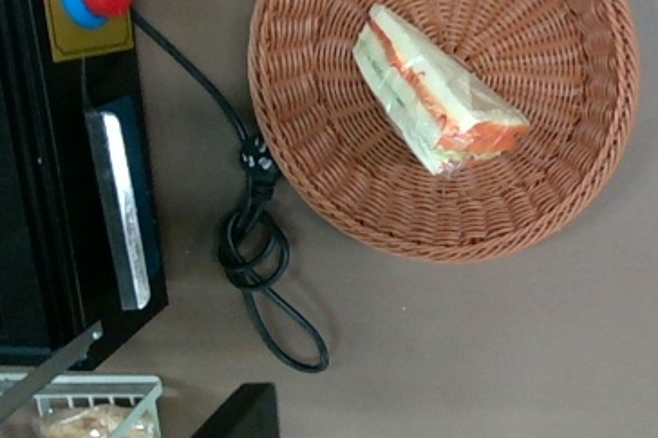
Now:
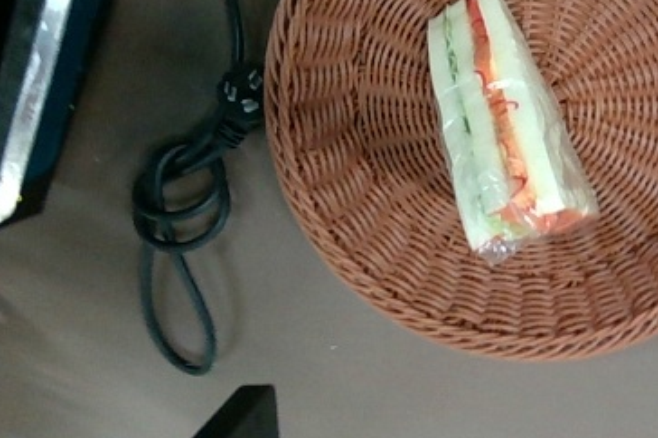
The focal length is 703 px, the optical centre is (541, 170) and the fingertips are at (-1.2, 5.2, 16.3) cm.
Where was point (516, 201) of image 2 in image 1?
[446, 132]
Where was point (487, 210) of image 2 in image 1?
[431, 146]
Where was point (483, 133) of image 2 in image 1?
[410, 100]
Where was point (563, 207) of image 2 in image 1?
[477, 121]
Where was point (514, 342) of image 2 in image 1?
[512, 237]
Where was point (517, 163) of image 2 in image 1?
[437, 108]
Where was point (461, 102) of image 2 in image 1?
[391, 89]
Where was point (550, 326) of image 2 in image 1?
[532, 215]
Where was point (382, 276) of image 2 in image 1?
[405, 234]
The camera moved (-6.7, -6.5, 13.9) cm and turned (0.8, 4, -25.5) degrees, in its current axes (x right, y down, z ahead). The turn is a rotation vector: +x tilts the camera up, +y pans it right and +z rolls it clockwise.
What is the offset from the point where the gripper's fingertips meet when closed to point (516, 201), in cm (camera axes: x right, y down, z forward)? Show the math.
Match in image 1: (446, 132)
Lens distortion: small
Without the rotation = (446, 132) rotated by (-0.8, -4, 25.5) degrees = (421, 93)
Parallax in y = 93 - 201 = -108 px
Pixels from centre = 93 - 170 = -77 px
Depth = (focal length · move down - pixels from centre · move ahead) / parallax = (703 · (-6.5) - (-77) · 13.9) / (-108) = (-4569.5 - (-1070.3)) / (-108) = -3499.2 / (-108) = 32.4 cm
Right of the camera = (x - centre x) · depth / focal length = (516 - 541) · 32.4 / 703 = -1.2 cm
Down from the camera = (y - centre y) · depth / focal length = (201 - 170) · 32.4 / 703 = 1.4 cm
Offset = (right, down, depth) - fingertips = (-1.2, 1.4, 32.4) - (-1.2, 5.2, 16.3) = (0.0, -3.8, 16.1) cm
If I closed now, would that point be between the fingertips? no
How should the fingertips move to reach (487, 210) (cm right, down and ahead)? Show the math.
Match in image 1: (431, 146)
Lens distortion: small
Without the rotation = (431, 146) rotated by (-0.8, -4, 25.5) degrees = (401, 99)
Parallax in y = 99 - 210 = -111 px
Pixels from centre = 99 - 170 = -71 px
Depth = (focal length · move down - pixels from centre · move ahead) / parallax = (703 · (-6.5) - (-71) · 13.9) / (-111) = (-4569.5 - (-986.9)) / (-111) = -3582.6 / (-111) = 32.3 cm
Right of the camera = (x - centre x) · depth / focal length = (487 - 541) · 32.3 / 703 = -2.5 cm
Down from the camera = (y - centre y) · depth / focal length = (210 - 170) · 32.3 / 703 = 1.8 cm
Offset = (right, down, depth) - fingertips = (-2.5, 1.8, 32.3) - (-1.2, 5.2, 16.3) = (-1.3, -3.4, 16.0) cm
If I closed now, would that point be between the fingertips? no
